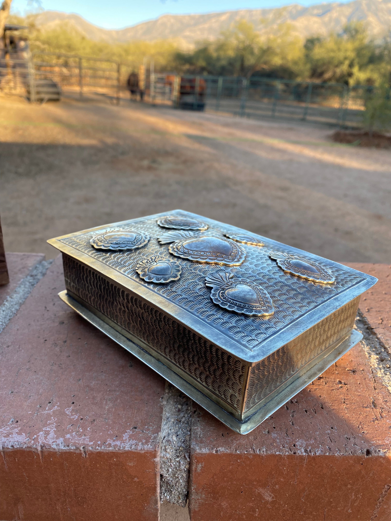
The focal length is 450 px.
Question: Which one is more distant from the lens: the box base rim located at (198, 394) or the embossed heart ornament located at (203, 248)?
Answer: embossed heart ornament

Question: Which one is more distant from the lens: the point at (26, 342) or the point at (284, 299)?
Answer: point at (26, 342)

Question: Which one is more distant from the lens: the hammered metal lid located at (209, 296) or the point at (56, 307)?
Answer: point at (56, 307)

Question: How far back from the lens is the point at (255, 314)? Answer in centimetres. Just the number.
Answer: 23.9

